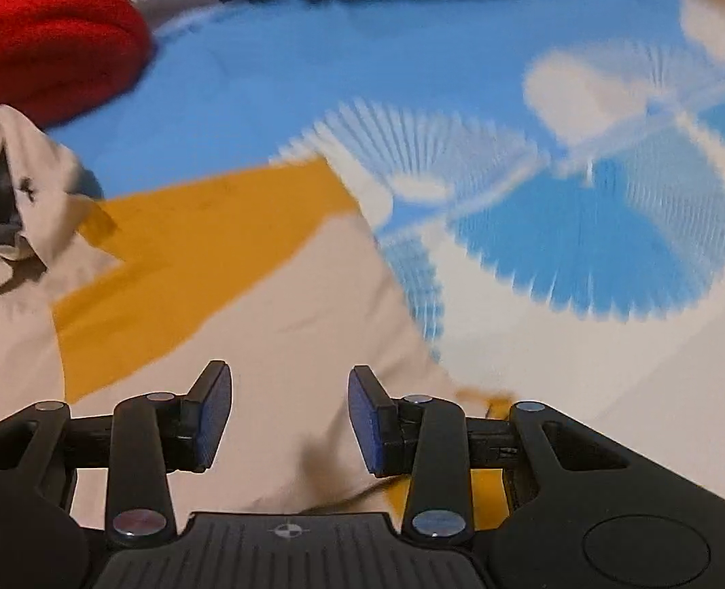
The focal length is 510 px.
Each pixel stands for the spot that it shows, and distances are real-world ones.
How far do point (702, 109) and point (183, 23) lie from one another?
78.8 centimetres

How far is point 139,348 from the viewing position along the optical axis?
12.07 inches

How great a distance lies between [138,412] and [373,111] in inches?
17.55

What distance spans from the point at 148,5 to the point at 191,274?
2.829ft

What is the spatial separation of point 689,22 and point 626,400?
23.51 inches

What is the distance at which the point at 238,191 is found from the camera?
40.4 cm

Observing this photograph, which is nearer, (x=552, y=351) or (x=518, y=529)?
(x=518, y=529)

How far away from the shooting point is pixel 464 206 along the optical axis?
0.381m

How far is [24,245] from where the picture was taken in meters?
0.357

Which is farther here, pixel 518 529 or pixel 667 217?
pixel 667 217

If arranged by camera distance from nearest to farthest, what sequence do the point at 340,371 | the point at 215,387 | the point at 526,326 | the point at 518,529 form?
1. the point at 518,529
2. the point at 215,387
3. the point at 340,371
4. the point at 526,326

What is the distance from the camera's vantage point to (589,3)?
59.3cm

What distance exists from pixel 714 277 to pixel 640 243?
6.4 centimetres

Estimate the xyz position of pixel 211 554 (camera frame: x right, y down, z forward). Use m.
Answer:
(-0.017, 0.031, 0.052)

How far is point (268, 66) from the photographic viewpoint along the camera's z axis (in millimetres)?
582

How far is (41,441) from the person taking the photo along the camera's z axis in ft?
0.229

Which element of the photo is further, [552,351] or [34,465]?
[552,351]

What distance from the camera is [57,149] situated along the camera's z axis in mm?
453

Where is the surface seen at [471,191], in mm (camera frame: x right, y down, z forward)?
(87, -80, 391)

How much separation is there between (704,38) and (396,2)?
0.457 metres

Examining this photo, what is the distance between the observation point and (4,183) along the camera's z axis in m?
0.421

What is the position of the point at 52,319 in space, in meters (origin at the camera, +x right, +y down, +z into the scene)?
(-0.222, 0.022, 0.319)

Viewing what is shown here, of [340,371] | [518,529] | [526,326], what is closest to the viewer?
[518,529]
